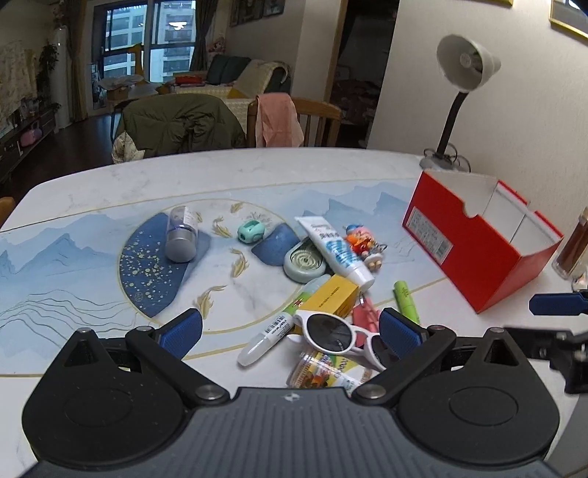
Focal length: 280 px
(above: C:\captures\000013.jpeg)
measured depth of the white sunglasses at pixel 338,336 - 22.2 centimetres.
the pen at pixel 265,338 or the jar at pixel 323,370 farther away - The pen.
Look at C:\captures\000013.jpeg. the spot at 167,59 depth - 343.8 centimetres.
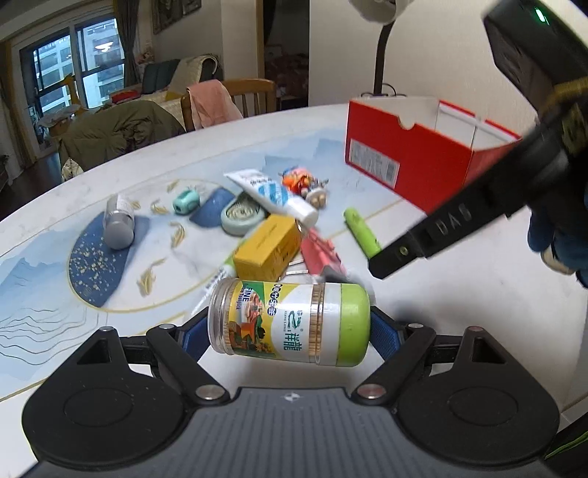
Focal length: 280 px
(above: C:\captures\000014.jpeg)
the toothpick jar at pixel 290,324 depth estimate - 12.1 centimetres.
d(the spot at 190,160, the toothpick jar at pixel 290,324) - 42.4 centimetres.
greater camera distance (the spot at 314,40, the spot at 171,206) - The spot at 314,40.
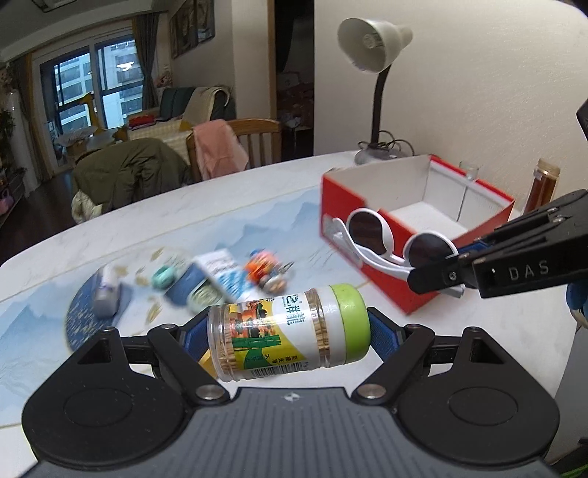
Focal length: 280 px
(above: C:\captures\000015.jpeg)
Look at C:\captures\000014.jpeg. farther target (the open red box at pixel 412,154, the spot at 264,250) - The open red box at pixel 412,154.
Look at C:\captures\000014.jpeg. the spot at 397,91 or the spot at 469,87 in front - The spot at 469,87.
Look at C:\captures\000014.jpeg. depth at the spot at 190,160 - 45.6 centimetres.
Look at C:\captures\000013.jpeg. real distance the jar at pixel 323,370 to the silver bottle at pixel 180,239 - 20.8 centimetres.
